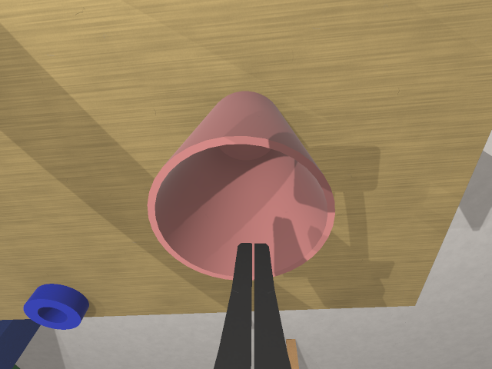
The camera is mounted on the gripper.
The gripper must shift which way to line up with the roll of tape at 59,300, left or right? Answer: Left
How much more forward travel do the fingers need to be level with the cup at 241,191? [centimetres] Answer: 8.0 centimetres
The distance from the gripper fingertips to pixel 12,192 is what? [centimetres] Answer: 24.8 centimetres
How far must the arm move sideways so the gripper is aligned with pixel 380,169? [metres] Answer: 0.102 metres to the right
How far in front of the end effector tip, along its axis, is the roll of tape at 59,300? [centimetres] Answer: 10.2 centimetres
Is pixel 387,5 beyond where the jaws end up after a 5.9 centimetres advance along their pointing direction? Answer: Yes
